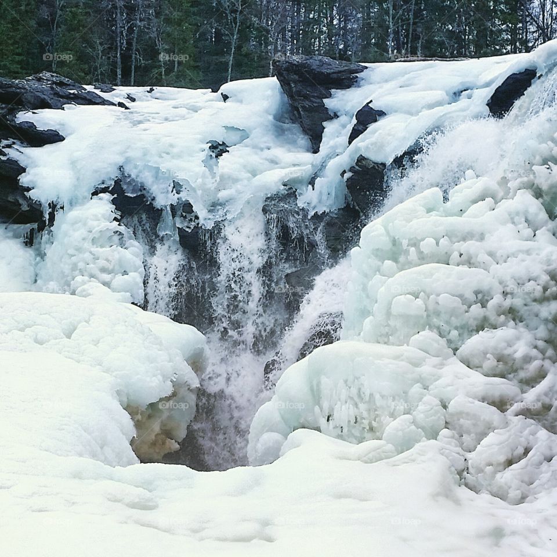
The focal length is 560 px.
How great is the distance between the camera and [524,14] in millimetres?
19406

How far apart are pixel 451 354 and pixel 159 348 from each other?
112 inches

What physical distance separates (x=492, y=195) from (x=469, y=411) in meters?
2.07

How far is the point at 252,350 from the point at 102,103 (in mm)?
7874

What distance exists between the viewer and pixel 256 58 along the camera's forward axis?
72.5ft

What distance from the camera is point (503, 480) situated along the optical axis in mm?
3084

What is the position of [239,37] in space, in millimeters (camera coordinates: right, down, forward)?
(-1571, -9815, 22656)

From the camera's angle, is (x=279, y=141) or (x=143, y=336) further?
(x=279, y=141)

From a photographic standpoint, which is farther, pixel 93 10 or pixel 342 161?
pixel 93 10

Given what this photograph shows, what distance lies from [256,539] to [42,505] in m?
0.85

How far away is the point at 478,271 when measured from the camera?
158 inches

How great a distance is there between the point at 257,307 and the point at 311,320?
1.26m

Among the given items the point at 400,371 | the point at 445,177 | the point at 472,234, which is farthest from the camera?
the point at 445,177

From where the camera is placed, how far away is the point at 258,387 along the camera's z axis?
334 inches

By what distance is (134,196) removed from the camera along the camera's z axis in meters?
10.2

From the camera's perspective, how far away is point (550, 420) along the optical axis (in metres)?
3.48

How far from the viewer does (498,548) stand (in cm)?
240

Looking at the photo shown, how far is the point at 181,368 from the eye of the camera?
5492 millimetres

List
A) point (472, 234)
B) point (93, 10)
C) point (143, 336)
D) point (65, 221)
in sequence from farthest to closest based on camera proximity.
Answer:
point (93, 10) > point (65, 221) > point (143, 336) > point (472, 234)

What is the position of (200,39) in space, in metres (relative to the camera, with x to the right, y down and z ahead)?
(-3.30, -10.11, 23.52)

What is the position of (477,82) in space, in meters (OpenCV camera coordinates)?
(3.33, -3.29, 9.33)

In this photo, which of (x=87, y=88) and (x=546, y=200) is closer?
(x=546, y=200)

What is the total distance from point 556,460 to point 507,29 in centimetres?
2023
